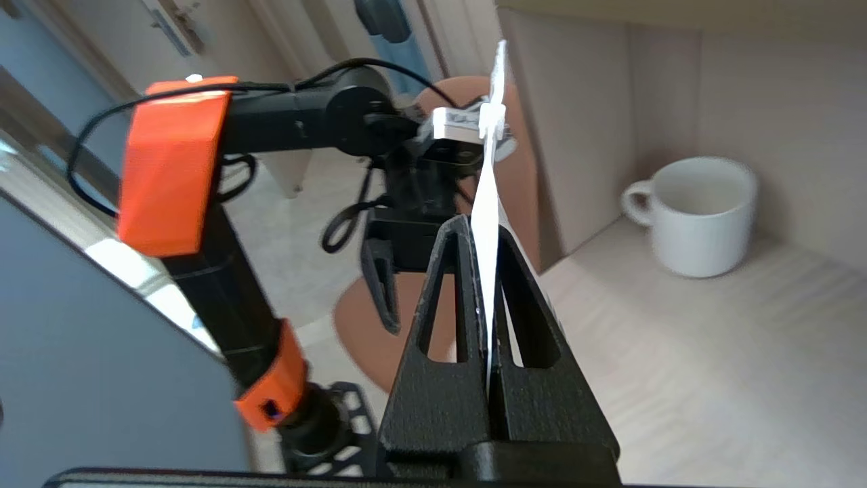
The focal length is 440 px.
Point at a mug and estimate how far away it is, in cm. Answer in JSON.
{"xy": [698, 217], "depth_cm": 40.4}
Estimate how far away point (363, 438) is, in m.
0.65
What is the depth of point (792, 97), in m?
0.37
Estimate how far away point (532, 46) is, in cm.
37.4
